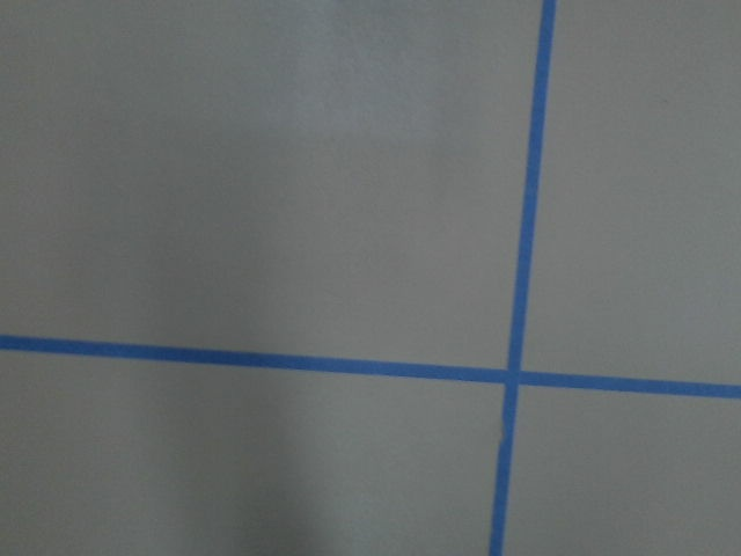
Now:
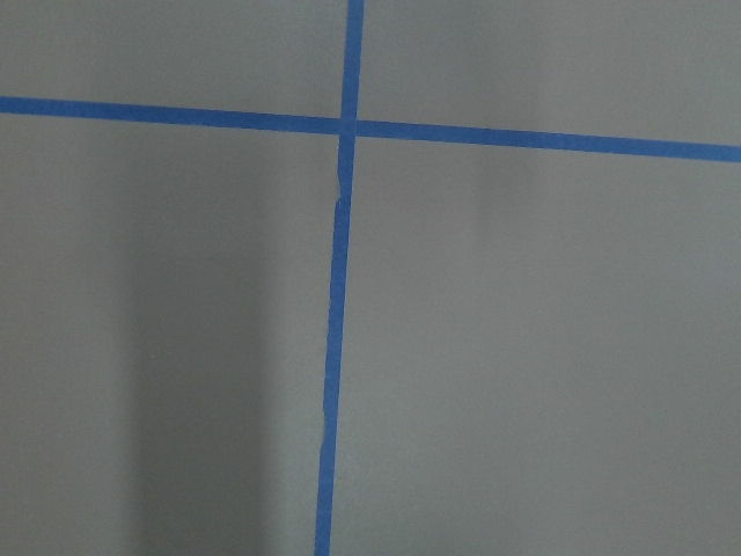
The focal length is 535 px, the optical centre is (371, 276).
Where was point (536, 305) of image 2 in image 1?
[671, 530]
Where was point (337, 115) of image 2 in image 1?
[503, 367]
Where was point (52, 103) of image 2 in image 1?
[251, 356]
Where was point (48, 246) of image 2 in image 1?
[238, 484]
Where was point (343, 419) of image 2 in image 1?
out of view
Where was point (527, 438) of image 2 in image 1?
out of view
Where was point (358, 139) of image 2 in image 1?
[520, 387]
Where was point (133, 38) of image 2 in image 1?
[327, 299]
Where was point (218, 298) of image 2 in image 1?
[392, 530]
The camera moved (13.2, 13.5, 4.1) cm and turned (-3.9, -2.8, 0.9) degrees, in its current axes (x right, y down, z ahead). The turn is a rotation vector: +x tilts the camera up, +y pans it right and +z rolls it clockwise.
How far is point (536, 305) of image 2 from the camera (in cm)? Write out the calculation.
Same point in image 1: (671, 530)
Lens distortion: small
Without the rotation = (671, 530) rotated by (3.9, 2.8, -0.9) degrees = (701, 488)
Disparity in y = 488 - 305 = 183 px
Pixels from centre = 488 - 276 = 212 px
Depth = (focal length * move down - pixels from centre * move ahead) / disparity = (535 * 13.5 - 212 * 4.1) / 183 = (7222.5 - 869.2) / 183 = 6353.3 / 183 = 34.7 cm
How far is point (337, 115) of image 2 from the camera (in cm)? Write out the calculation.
Same point in image 1: (503, 367)
Lens distortion: small
Without the rotation = (503, 367) rotated by (3.9, 2.8, -0.9) degrees = (531, 329)
Disparity in y = 329 - 115 = 214 px
Pixels from centre = 329 - 276 = 53 px
Depth = (focal length * move down - pixels from centre * move ahead) / disparity = (535 * 13.5 - 53 * 4.1) / 214 = (7222.5 - 217.3) / 214 = 7005.2 / 214 = 32.7 cm
